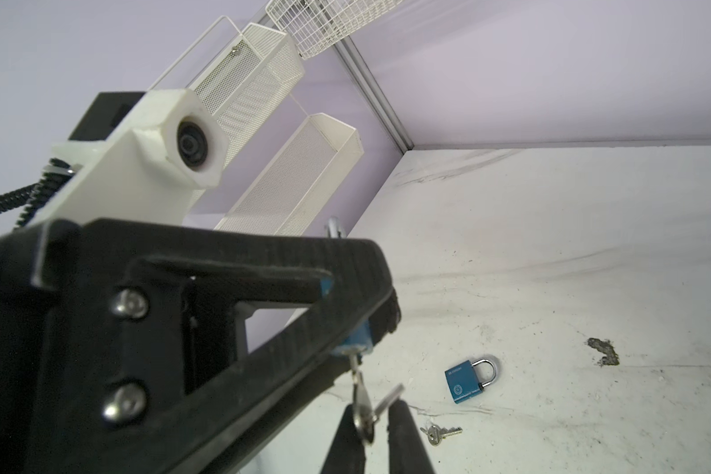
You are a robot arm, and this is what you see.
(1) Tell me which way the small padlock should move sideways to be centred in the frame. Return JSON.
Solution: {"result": "left"}
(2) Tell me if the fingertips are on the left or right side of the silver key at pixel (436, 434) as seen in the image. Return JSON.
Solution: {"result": "left"}
